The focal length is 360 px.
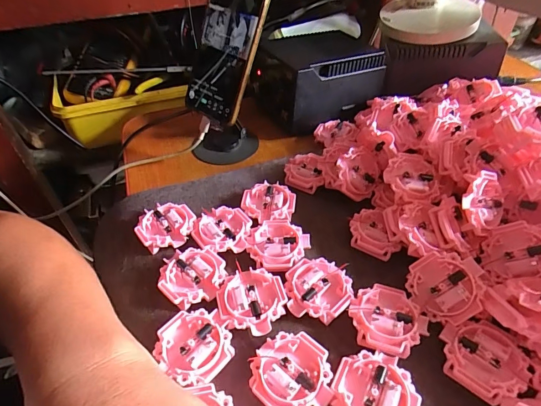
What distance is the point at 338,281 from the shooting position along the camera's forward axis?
292 mm

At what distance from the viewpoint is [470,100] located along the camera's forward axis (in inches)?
16.37

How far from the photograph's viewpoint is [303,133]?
1.515ft

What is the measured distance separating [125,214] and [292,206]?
170 mm

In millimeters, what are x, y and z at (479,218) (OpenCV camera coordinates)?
(167, 13, 288)

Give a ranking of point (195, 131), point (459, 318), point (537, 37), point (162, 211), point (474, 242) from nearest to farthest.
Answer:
point (459, 318), point (474, 242), point (162, 211), point (195, 131), point (537, 37)

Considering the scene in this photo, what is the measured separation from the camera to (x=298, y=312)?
27.6cm

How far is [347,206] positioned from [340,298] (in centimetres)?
11.0

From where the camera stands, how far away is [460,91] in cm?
43.1

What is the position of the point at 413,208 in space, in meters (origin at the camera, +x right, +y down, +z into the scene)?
(0.125, 0.005, 0.313)

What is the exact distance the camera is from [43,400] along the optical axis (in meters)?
0.175

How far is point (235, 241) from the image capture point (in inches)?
12.71

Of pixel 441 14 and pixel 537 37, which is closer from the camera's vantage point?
pixel 441 14

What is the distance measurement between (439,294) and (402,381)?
74 mm

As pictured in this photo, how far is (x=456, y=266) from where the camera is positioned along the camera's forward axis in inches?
10.75

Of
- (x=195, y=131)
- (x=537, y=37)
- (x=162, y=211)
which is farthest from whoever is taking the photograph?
(x=537, y=37)

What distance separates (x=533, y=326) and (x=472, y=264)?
53 mm

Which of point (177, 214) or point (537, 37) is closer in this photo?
point (177, 214)

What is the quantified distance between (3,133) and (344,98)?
451 millimetres

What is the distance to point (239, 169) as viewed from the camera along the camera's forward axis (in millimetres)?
416

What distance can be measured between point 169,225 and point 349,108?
0.933 feet

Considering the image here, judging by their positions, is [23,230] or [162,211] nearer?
[23,230]

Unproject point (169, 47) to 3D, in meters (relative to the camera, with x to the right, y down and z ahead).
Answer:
(-0.169, -0.262, 0.604)
